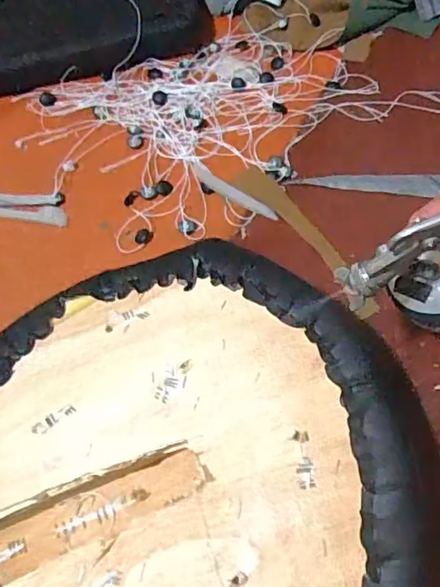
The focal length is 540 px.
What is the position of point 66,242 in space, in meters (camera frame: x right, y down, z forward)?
(-0.175, -0.065, 0.653)

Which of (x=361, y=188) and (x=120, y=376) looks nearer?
(x=120, y=376)

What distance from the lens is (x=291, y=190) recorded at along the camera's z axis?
64.3 cm

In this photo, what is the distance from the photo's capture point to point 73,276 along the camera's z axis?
0.64 meters

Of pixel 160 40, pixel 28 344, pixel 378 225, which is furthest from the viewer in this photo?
pixel 160 40

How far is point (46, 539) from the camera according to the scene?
1.533ft

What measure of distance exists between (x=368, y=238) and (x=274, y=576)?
356 millimetres

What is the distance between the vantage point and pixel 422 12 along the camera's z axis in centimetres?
70.4

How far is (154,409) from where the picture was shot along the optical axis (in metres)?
0.45

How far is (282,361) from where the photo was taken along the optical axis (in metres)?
0.45

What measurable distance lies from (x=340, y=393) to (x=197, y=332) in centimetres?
13.0

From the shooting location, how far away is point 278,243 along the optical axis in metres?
0.62

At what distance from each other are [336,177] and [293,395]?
312 millimetres

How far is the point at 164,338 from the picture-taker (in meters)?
0.48

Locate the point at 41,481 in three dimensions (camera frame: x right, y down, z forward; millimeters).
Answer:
(-129, 135, 442)

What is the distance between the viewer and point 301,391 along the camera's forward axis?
17.17 inches

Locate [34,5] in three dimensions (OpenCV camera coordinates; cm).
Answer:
(-26.3, -41.6, 76.6)

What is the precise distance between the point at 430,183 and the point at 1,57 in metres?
0.60

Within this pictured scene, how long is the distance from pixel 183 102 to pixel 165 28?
111mm

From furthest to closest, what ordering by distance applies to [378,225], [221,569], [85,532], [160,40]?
[160,40], [378,225], [85,532], [221,569]

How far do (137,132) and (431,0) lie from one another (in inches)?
17.74

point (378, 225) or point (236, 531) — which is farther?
point (378, 225)

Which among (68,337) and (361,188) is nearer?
(68,337)
